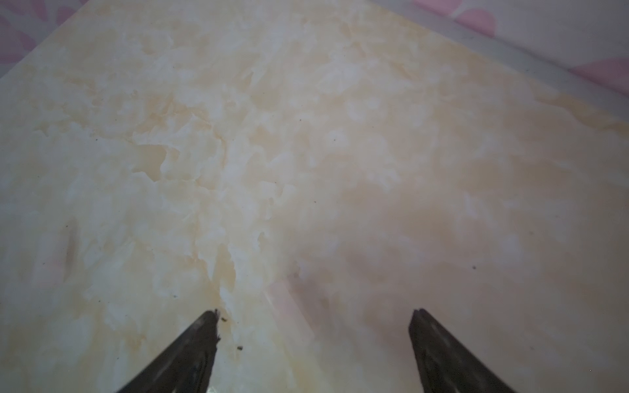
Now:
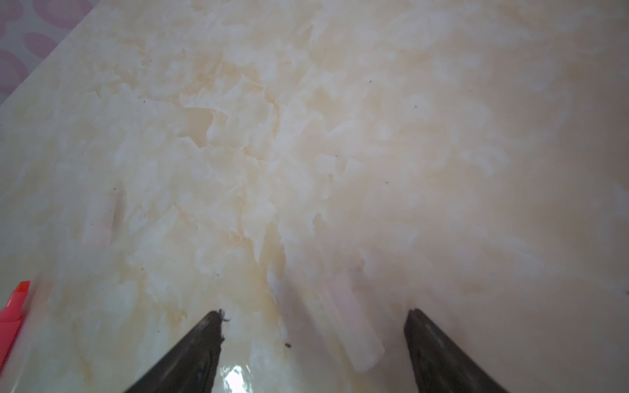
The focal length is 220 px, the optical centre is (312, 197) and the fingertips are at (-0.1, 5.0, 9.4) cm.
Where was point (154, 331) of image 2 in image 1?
[113, 359]
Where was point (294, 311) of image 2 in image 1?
[244, 318]
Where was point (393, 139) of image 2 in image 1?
[319, 166]
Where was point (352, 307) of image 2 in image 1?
[289, 306]
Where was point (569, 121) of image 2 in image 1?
[437, 149]
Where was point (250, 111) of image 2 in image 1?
[200, 147]
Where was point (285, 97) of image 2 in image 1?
[231, 134]
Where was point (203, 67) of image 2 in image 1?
[155, 107]
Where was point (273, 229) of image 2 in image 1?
[224, 249]
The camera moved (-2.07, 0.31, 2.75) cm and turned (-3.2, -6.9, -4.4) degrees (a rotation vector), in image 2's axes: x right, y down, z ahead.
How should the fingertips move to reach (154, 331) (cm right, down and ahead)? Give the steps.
Same point in image 1: (113, 359)
Lens distortion: small, but non-square pixels can throw off triangulation
Depth by eye ~ 13.6 cm
Right of the camera ~ -9.8 cm
Down from the camera ~ 7.7 cm
Offset = (right, down, depth) - fingertips = (-9.8, 7.7, 13.6) - (-0.1, 5.0, 9.4) = (-9.7, 2.7, 4.2) cm
Between the fingers? no
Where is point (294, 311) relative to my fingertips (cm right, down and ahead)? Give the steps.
Same point in image 1: (244, 318)
Lens distortion: small
With the camera's turn undone = (244, 318) rotated by (3.2, 6.9, 4.4) degrees = (266, 295)
Shift in x = 266 - 294 = -28 px
Pixels from centre = 266 - 312 = -46 px
Depth = (focal length * move right - pixels from centre * move ahead) / shift = (220 * (-2.07) - (-46) * 2.75) / (-28) = (-455.4 - (-126.5)) / (-28) = -328.9 / (-28) = 11.7 cm
Right of the camera ~ -1.0 cm
Down from the camera ~ 5.7 cm
Offset = (right, down, depth) - fingertips = (-1.0, 5.7, 11.7) - (-0.1, 5.0, 9.4) = (-0.9, 0.7, 2.3) cm
Between the fingers? no
